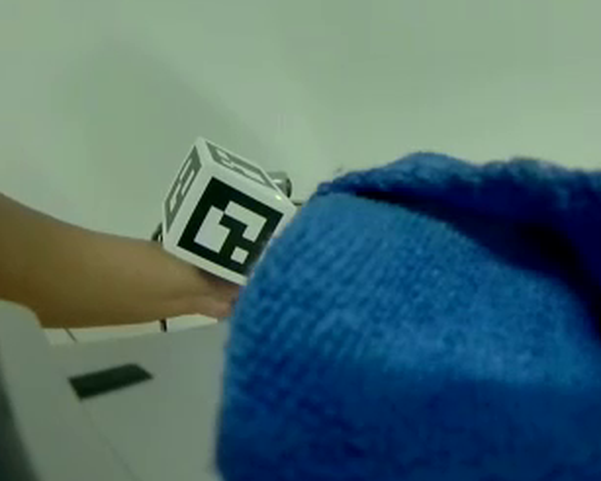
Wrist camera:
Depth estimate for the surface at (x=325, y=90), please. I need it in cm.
About 72.9cm.
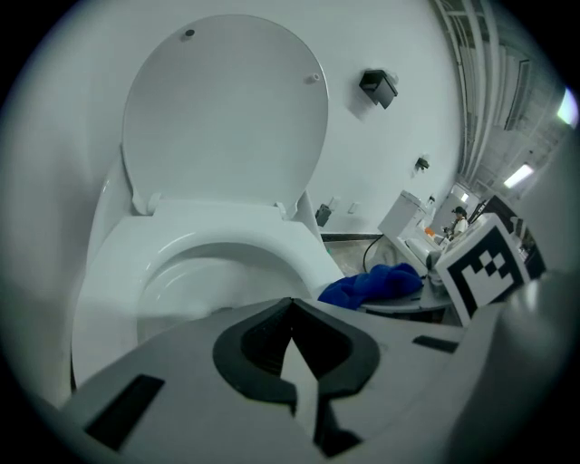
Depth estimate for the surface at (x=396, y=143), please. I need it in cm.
About 73.0cm.
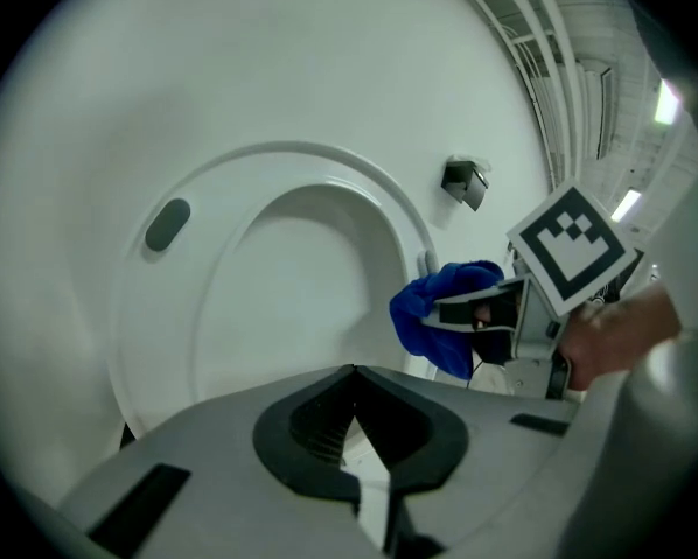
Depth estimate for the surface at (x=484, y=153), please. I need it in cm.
About 60.1cm.
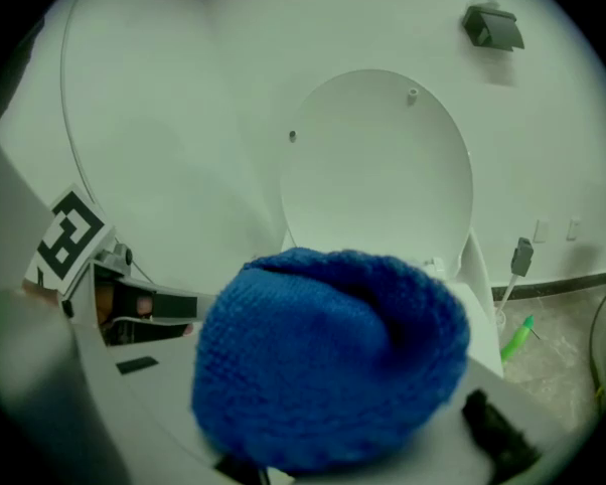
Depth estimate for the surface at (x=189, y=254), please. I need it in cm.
About 52.0cm.
